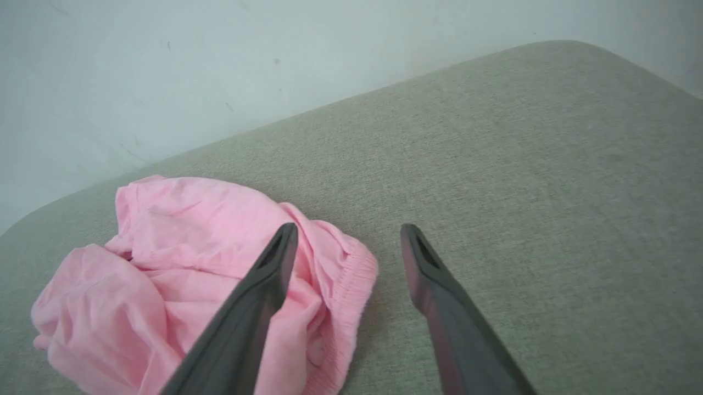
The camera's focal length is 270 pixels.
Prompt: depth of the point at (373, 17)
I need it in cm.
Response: 41.7 cm

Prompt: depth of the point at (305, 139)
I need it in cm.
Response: 32.7 cm

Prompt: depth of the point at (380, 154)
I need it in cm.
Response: 26.7 cm

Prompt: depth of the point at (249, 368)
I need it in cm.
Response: 6.1 cm

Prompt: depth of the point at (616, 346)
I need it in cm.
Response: 13.0 cm

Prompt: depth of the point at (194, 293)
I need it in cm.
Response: 18.4 cm

